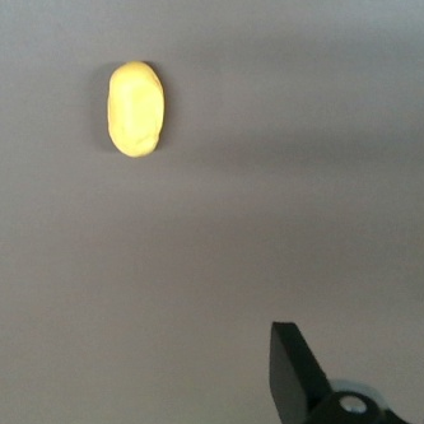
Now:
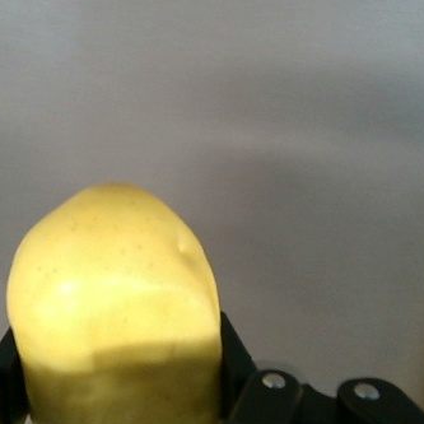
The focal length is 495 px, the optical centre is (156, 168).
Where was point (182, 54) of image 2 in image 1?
[311, 45]
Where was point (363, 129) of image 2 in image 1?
[408, 72]
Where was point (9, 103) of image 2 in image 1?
[219, 82]
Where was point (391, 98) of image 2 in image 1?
[421, 54]
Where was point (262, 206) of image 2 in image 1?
[358, 121]
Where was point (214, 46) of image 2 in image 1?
[328, 39]
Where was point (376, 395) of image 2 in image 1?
on the gripper
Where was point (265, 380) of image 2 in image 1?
on the gripper
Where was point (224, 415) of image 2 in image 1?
on the gripper
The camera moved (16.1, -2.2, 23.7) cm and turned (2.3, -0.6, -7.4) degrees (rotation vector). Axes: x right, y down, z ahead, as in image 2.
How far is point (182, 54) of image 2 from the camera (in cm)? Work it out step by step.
Match in image 1: (311, 45)
Lens distortion: small
Without the rotation = (311, 45) rotated by (-2.3, 0.6, 7.4) degrees = (329, 87)
Disparity in x = 329 − 182 = 147 px
Pixels from centre = 329 − 156 = 173 px
Depth = (focal length × move right − pixels from centre × move ahead) / disparity = (495 × 16.1 − 173 × 23.7) / 147 = (7969.5 − 4100.1) / 147 = 3869.4 / 147 = 26.3 cm
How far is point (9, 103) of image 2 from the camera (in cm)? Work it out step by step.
Match in image 1: (219, 82)
Lens distortion: small
Without the rotation = (219, 82) rotated by (-2.3, 0.6, 7.4) degrees = (233, 111)
Disparity in x = 233 − 9 = 224 px
Pixels from centre = 233 − 156 = 77 px
Depth = (focal length × move right − pixels from centre × move ahead) / disparity = (495 × 16.1 − 77 × 23.7) / 224 = (7969.5 − 1824.9) / 224 = 6144.6 / 224 = 27.4 cm
